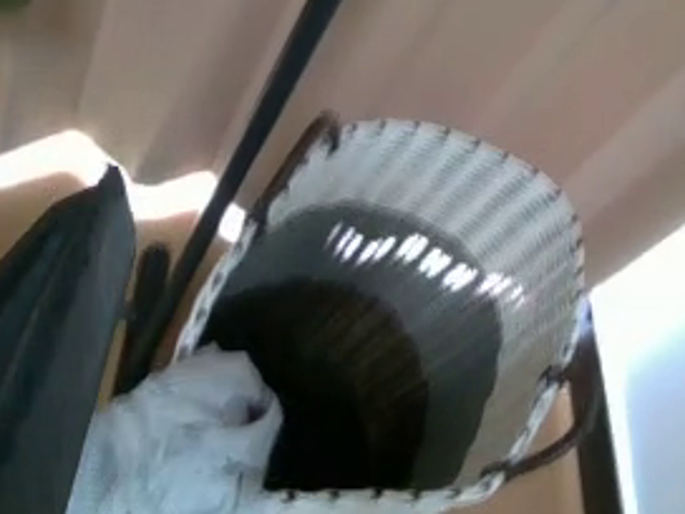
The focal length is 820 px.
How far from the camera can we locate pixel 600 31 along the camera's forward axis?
3.236 feet

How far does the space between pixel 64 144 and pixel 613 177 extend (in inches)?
31.86

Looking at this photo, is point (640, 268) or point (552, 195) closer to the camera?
point (552, 195)

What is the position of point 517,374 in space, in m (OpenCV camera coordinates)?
(0.193, 0.128, 0.891)

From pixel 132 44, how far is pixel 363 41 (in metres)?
0.28

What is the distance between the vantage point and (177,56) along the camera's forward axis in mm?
1002

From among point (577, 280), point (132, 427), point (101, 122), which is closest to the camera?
point (132, 427)

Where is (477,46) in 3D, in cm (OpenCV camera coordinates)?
(16.8, -25.7, 100.0)

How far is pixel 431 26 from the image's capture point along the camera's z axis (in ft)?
3.19

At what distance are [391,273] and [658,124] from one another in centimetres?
44.8

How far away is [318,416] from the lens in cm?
111.2

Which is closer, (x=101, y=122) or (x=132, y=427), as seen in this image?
(x=132, y=427)

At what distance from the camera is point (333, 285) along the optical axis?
3.552ft

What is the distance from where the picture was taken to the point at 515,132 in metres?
1.14

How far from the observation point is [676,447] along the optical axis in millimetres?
1136

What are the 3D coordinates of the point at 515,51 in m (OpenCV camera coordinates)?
(0.217, -0.255, 1.011)

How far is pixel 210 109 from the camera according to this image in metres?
1.09

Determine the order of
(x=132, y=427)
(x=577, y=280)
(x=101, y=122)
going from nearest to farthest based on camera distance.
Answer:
1. (x=132, y=427)
2. (x=577, y=280)
3. (x=101, y=122)

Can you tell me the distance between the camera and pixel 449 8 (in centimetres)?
94.9

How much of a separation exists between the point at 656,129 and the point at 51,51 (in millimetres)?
818

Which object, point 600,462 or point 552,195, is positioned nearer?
point 552,195

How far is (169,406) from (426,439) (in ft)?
1.72

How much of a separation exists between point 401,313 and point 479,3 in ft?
1.34
